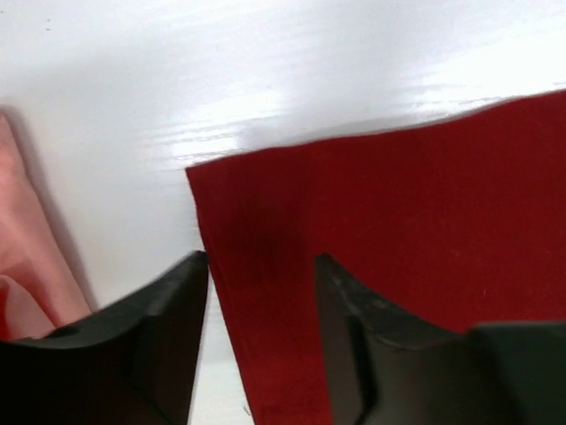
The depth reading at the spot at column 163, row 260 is 17.9 cm.
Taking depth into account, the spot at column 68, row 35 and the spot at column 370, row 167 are 13.6 cm apart.
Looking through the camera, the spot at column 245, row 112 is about 15.9 cm away.
